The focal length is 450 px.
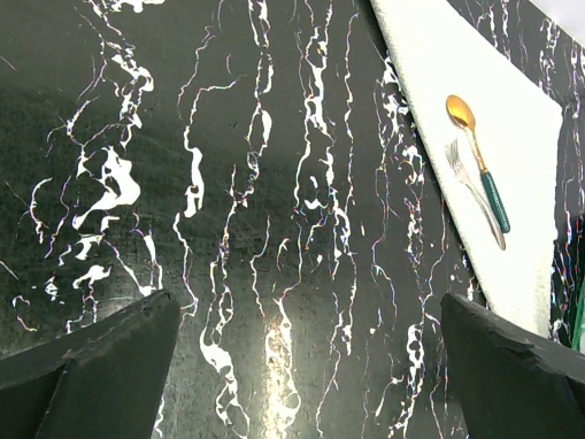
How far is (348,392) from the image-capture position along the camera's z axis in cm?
39.1

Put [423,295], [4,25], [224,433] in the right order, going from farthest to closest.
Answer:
[423,295] > [224,433] > [4,25]

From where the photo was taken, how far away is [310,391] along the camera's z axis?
0.368 meters

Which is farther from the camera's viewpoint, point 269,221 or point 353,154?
point 353,154

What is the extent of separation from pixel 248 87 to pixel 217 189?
91mm

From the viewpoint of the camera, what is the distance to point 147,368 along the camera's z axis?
0.120 meters

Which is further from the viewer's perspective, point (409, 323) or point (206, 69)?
point (409, 323)

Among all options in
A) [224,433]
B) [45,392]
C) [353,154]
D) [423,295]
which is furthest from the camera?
[423,295]

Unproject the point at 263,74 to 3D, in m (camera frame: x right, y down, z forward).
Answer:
(-0.024, -0.122, 0.384)

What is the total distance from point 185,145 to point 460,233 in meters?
0.326

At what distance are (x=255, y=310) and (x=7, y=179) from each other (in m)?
0.185

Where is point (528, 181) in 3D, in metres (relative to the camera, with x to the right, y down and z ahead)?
(0.329, -0.054, 0.608)

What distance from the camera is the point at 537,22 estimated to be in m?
0.691

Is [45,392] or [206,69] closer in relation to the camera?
[45,392]

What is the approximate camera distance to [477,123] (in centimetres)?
55.4

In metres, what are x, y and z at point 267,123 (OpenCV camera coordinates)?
(-0.021, -0.080, 0.380)

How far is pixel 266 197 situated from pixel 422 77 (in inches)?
9.76

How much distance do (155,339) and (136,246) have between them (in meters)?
0.192

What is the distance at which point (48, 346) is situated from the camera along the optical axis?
9.4 centimetres

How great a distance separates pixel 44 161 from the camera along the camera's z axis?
28.3 cm

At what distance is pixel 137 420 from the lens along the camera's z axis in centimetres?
11.3

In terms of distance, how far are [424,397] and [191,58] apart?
383 millimetres

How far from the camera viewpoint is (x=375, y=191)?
441mm
